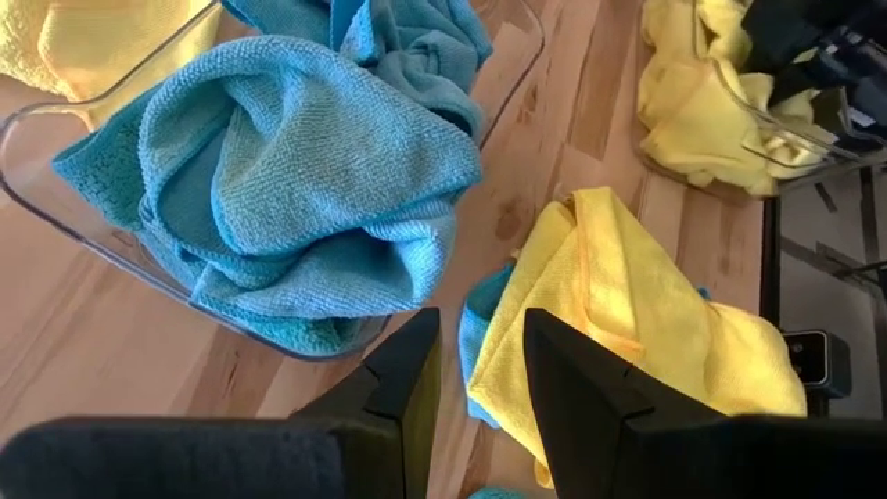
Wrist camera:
> If you faced the camera, which of your ears, right or left, would be farther from the yellow cloth seen at (596, 275)?
Right.
> With 12 o'clock as straight ahead, which is closer to the direction of the teal towel seen at (282, 175) for a viewer at the camera looking where it looks: 3 o'clock or 9 o'clock?
9 o'clock.
> If the goal is to get the yellow cloth seen at (596, 275) farther from the photo's vertical midline, should I tap its left or right side?
Left.
